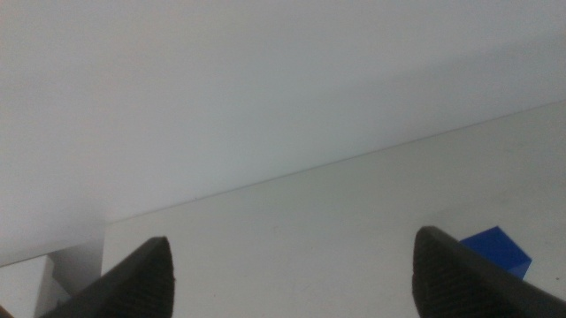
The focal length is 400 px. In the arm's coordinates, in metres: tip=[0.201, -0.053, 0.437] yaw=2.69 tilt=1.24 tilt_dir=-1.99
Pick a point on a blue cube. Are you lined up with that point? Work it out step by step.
Blue cube: at (497, 249)
Where the gripper would land, going straight down: below the picture
Offset right in the picture ≈ 0.198 m
Offset up in the picture ≈ 0.197 m
Picture right, in the arm's axes = (cos(yaw), sin(yaw)) = (cos(2.69), sin(2.69)) = (-0.900, 0.436)
Picture up, in the arm's axes = (-sin(yaw), cos(yaw)) = (-0.436, -0.900)
Move = offset right · picture right + offset up · picture up = 0.198 · (-0.900, 0.436) + 0.197 · (-0.436, -0.900) = (-0.264, -0.091) m
Target = tip + move = (0.201, -0.053) + (-0.264, -0.091) = (-0.063, -0.144) m
Distance to move = √((-0.264)² + (-0.091)²) = 0.279 m
Lined up (within 0.02 m)? 0.279 ≥ 0.02, so no
